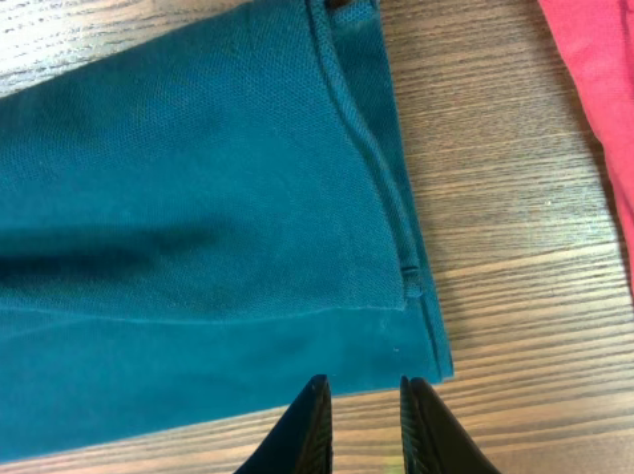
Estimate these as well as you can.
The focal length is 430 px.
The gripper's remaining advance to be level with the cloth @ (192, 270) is 80 mm.
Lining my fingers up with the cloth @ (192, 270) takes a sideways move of 74 mm to the left.
